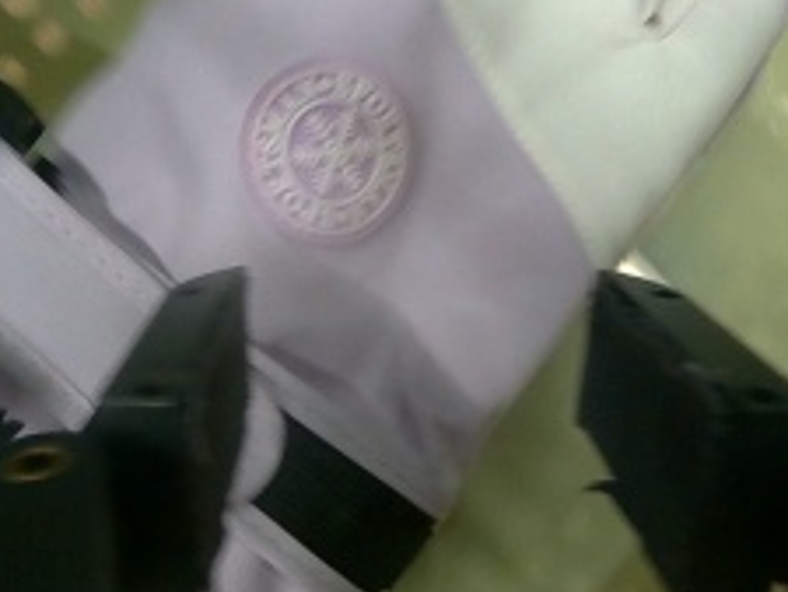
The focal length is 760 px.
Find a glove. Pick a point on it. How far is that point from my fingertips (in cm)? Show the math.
Where the fingertips would meet: at (402, 341), depth: about 11.2 cm
Glove: at (429, 78), depth: about 12.4 cm
Forward = object depth - fingertip depth = 12.4 - 11.2 = 1.2 cm
Right of the fingertips: about 0.5 cm
Down from the fingertips: about -4.2 cm
Straight-line distance = sqrt(forward^2 + right^2 + down^2) = sqrt(1.2^2 + 0.5^2 + (-4.2)^2) = 4.4 cm
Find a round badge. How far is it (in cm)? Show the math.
Position in the image: (323, 127)
Edge pixels: (325, 64), (325, 239)
Size in the image = 239 - 64 = 175 px
Real size: about 2.8 cm
Depth = focal length * real size / size in the image = 760 * 2.8 / 175 = 12.2 cm
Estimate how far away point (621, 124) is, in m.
0.128
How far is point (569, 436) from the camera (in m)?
0.175
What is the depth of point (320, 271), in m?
0.123
